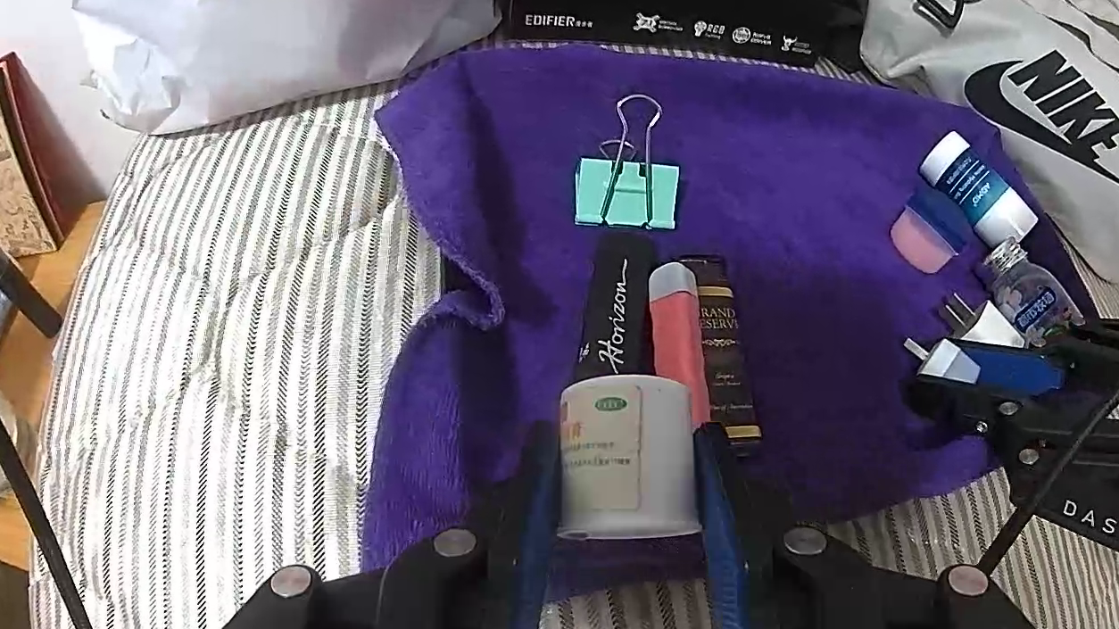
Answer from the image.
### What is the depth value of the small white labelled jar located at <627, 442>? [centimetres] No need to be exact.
10 centimetres

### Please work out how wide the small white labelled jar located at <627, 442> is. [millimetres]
26 millimetres

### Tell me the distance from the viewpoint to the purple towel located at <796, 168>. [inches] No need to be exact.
11 inches

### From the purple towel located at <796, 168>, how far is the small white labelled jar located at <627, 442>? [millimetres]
213 millimetres

